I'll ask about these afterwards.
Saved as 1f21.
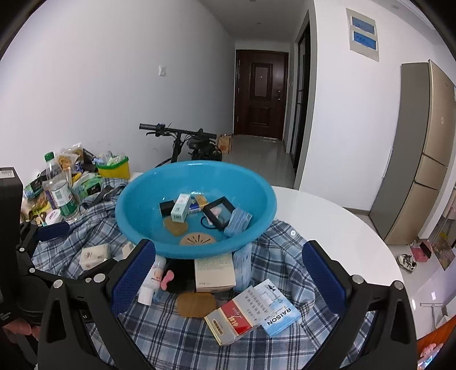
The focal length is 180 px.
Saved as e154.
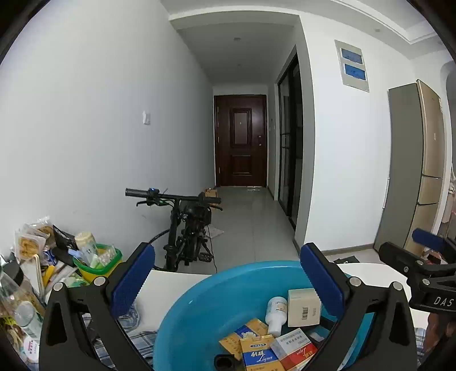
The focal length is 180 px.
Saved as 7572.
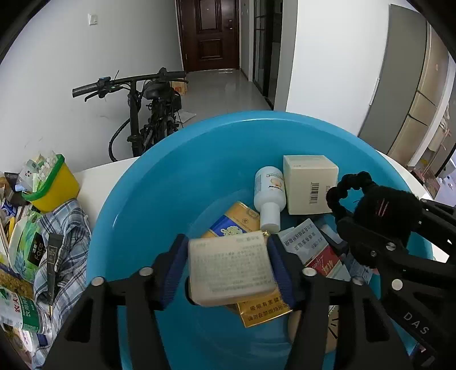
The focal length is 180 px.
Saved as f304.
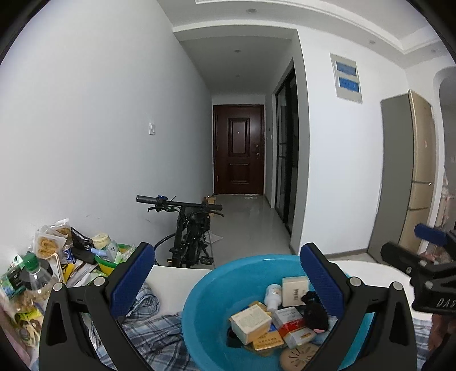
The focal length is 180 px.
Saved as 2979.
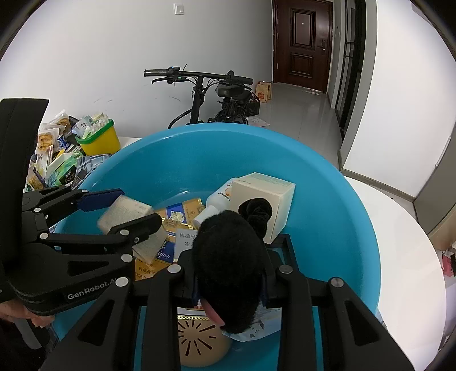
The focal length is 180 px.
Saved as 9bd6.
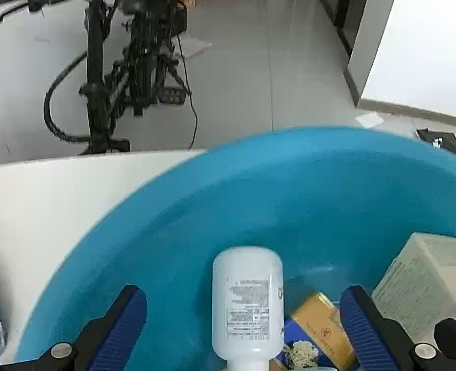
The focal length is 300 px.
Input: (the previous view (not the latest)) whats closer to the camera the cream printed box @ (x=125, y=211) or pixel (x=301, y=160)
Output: The cream printed box @ (x=125, y=211)
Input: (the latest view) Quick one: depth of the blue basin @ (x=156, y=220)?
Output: 13.1 centimetres
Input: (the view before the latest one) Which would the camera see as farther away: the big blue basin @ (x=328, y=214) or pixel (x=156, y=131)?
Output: Pixel (x=156, y=131)
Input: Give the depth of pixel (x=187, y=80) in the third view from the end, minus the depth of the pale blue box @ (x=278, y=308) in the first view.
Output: 169.6 centimetres
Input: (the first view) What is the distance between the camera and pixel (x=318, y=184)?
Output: 159.8 centimetres
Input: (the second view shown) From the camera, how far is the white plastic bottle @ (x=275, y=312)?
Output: 24.9 centimetres
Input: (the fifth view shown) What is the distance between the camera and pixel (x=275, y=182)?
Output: 20.1 centimetres
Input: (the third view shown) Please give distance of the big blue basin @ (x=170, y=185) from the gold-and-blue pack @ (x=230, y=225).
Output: 8.2 centimetres
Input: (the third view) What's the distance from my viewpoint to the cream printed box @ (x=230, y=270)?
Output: 10.0 centimetres
